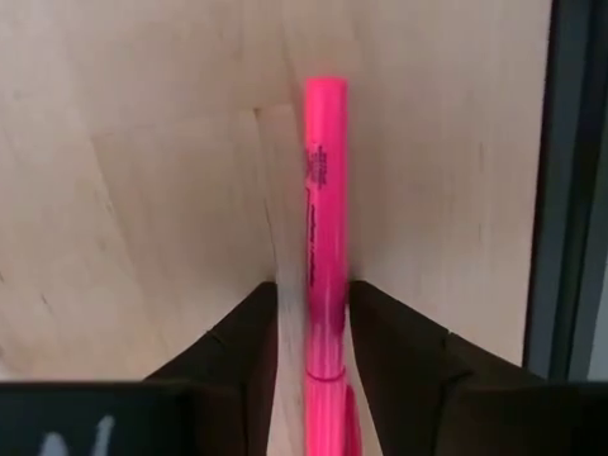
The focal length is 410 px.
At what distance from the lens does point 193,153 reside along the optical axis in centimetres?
9.2

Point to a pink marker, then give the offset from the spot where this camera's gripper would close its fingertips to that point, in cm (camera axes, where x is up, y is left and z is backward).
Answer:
[323, 190], offset (2.9, -0.1, 1.7)

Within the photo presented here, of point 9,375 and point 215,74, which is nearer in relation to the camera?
point 215,74

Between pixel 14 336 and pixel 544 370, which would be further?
pixel 544 370

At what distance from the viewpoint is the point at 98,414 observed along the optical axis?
0.115 feet

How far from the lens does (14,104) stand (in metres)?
0.082

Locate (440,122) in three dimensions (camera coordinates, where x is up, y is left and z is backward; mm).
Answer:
(24, -31, -96)

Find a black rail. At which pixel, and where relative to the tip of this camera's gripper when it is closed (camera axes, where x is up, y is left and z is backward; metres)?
(580,190), offset (0.030, -0.067, 0.002)

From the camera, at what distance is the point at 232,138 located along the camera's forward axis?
92 millimetres

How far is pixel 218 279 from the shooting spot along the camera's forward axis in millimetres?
106

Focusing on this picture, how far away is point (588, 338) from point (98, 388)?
14.0cm

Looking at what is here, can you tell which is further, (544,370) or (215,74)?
(544,370)

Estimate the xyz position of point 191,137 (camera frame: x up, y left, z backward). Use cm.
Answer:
(2.0, 2.5, -9.0)

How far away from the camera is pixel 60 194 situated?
91 mm

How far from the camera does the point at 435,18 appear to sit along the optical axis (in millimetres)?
88

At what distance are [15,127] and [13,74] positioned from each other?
11mm

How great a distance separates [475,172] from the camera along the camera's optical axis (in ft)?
0.336

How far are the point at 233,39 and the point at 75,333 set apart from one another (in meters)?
0.085

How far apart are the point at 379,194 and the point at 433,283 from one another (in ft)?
0.103
